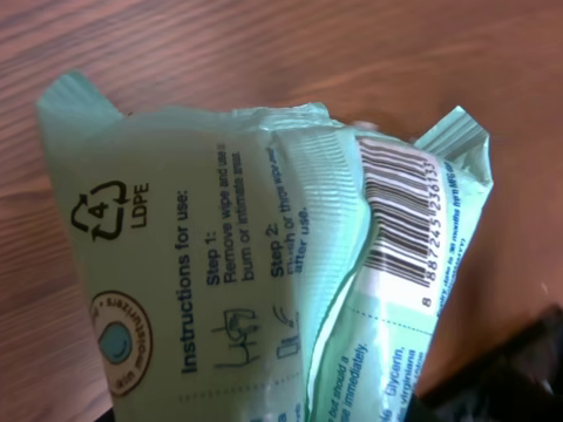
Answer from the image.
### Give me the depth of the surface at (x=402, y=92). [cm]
36.7 centimetres

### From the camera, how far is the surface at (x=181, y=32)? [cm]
28.0 centimetres

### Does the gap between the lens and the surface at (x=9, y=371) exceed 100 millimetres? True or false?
True

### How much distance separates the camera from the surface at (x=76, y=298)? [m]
0.281 metres

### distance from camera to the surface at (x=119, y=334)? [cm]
6.1 centimetres

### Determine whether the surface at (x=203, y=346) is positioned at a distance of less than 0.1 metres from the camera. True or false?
True

